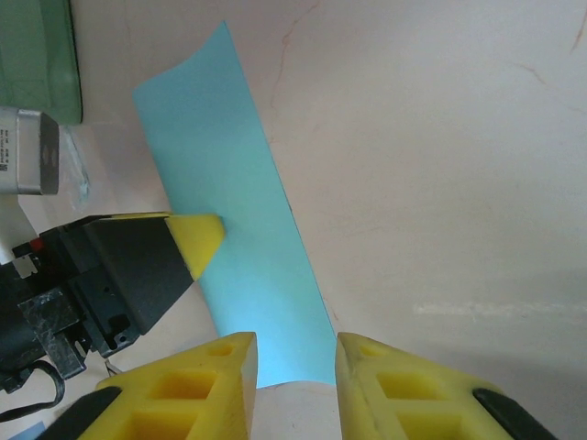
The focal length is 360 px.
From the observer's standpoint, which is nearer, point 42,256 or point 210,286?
point 42,256

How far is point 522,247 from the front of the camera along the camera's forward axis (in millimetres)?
108

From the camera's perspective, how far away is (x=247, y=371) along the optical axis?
8.0cm

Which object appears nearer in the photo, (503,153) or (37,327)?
(503,153)

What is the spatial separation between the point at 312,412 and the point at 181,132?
0.644 feet

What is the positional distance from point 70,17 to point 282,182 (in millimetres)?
297

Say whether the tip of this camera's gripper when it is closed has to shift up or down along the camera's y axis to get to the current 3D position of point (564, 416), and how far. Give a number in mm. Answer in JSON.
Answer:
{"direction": "down", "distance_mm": 28}

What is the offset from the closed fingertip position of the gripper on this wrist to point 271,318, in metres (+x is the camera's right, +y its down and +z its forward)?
(-0.013, 0.027, 0.127)

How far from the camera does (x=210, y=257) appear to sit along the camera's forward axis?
0.199 metres

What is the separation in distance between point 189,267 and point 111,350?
0.171ft

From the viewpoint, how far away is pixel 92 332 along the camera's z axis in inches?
6.61

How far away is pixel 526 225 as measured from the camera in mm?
105

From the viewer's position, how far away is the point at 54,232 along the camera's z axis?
0.570 ft

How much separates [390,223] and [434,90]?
5.0 cm

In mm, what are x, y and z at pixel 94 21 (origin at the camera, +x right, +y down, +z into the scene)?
(-163, -165, 296)

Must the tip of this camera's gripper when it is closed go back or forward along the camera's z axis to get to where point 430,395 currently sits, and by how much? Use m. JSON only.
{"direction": "back", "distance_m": 0.024}

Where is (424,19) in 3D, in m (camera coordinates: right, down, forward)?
(0.041, -0.062, 0.110)

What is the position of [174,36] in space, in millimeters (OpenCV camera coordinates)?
(-70, -110, 213)

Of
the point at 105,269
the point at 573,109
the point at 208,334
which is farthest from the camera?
the point at 208,334

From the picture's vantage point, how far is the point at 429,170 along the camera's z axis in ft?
0.400

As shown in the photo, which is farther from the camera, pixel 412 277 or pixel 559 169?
pixel 412 277

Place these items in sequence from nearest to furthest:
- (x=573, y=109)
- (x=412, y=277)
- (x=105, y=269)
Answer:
(x=573, y=109) < (x=412, y=277) < (x=105, y=269)

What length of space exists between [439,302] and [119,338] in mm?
145

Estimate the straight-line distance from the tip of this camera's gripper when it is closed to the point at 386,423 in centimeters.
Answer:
4.1

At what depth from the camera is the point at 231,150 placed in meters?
0.203

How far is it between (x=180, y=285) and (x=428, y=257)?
0.395 feet

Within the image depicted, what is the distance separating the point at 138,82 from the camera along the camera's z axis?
0.267 metres
